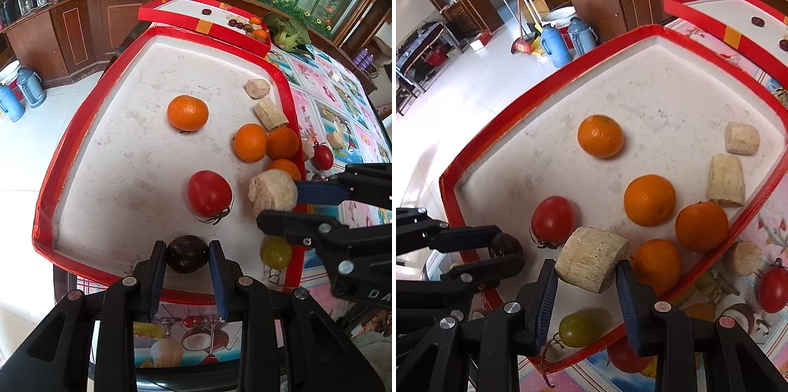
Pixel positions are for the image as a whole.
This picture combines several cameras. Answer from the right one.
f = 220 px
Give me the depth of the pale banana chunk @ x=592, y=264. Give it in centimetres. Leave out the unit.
10.4
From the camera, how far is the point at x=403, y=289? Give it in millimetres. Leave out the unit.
72
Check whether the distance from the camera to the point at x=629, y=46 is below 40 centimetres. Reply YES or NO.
YES
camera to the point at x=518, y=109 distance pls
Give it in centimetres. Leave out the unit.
19.6
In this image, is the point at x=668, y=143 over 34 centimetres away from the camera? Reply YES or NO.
NO
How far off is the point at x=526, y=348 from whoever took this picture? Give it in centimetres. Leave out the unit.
6.1
